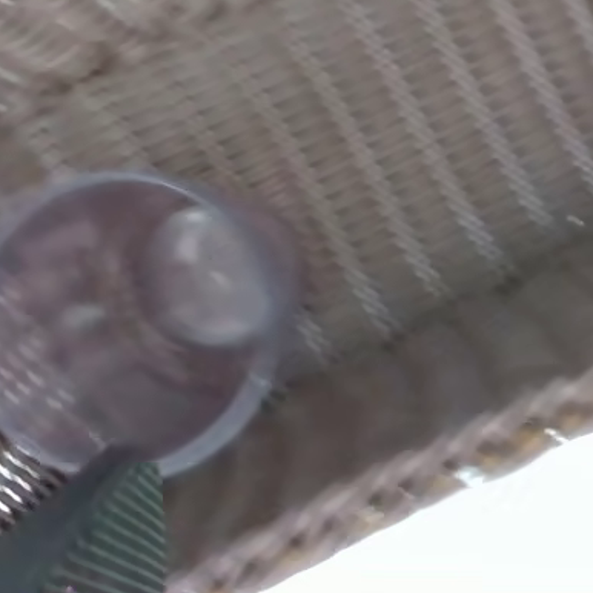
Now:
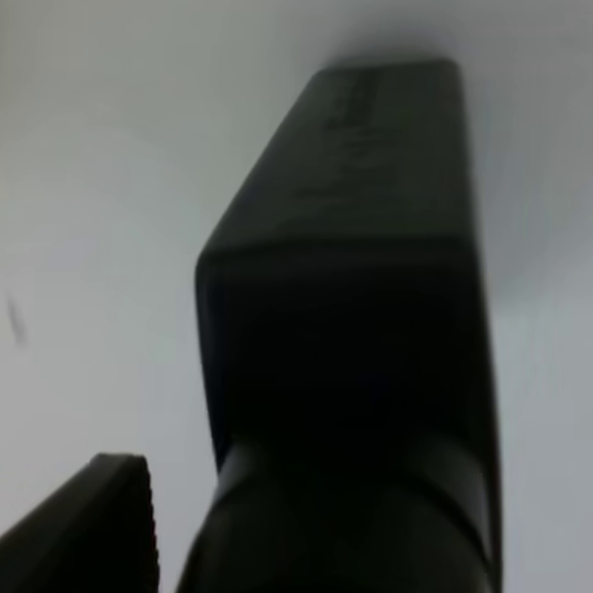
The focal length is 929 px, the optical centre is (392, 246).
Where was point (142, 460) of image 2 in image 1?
on the gripper
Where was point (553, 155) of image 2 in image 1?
out of view
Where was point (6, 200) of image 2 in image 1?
out of view
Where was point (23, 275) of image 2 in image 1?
out of view
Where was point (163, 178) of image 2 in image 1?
out of view
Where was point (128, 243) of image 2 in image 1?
out of view
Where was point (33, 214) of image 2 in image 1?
out of view
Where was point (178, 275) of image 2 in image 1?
out of view
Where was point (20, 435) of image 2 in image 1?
out of view
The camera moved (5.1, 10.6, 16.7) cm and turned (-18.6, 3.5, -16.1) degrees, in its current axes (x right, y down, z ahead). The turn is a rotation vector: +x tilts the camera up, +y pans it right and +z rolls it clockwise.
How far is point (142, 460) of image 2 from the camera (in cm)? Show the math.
Same point in image 1: it moves with the camera, so can't triangulate
Depth ~ 11.7 cm
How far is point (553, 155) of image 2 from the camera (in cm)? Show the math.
Same point in image 1: out of view, so can't triangulate
Depth ~ 19.5 cm
